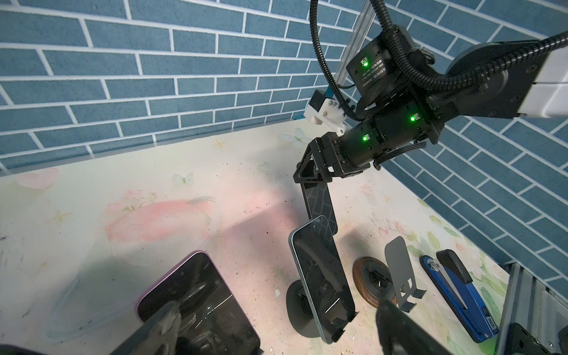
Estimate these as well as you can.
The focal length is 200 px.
From the camera's perspective, if the gripper moves sideways to knock the teal-edged phone at [322, 277] aside, is the gripper side closest to the teal-edged phone at [322, 277] its left or right?
right
Does the purple-edged phone at [197, 301] appear somewhere other than right of the photo's centre?
yes
A hand reaching in from which edge of the photo is less likely to knock the purple-edged phone at [197, 301], left or right?
right
If the gripper was sweeping rightward in the camera view to line up with the teal-edged phone at [322, 277] and stopped now, which describes its error, overshot or stopped short?
stopped short
